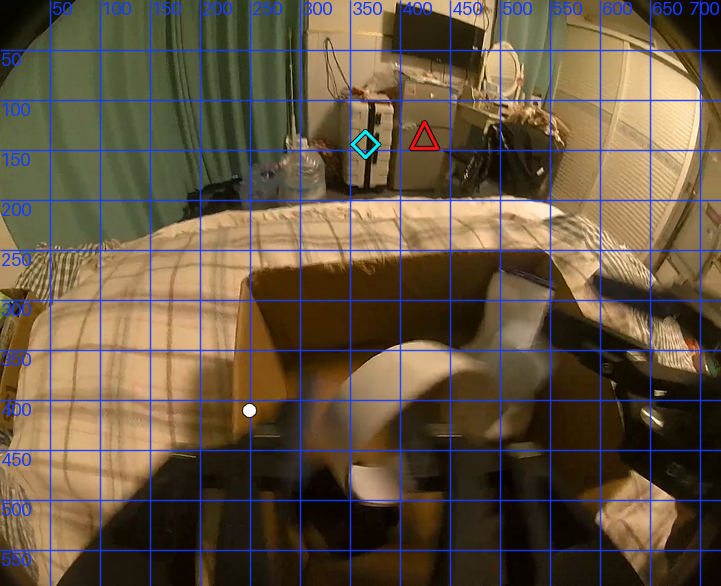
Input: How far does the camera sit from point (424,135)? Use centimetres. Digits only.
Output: 150.7
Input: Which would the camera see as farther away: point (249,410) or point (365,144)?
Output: point (365,144)
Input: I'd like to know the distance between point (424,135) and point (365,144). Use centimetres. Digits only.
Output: 40.8
